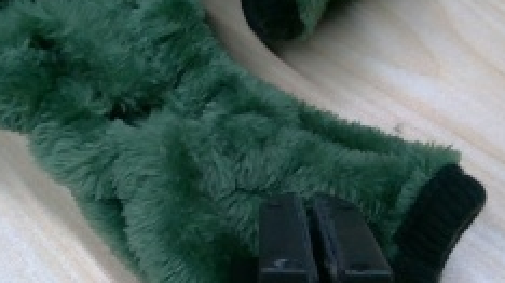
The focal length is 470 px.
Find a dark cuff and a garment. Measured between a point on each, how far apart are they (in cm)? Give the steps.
Dark cuff: pixel (437, 219), depth ≈ 9.0 cm
Garment: pixel (126, 109), depth ≈ 10.9 cm
Offset in the image plane ≈ 6.9 cm
Depth offset = 10.9 − 9.0 = 1.9 cm
Distance = √(offset in the image plane² + depth offset²) = √(6.9² + 1.9²) = 7.2 cm
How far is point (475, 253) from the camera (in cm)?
11.9
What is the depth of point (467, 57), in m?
0.144
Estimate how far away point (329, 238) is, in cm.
8.3
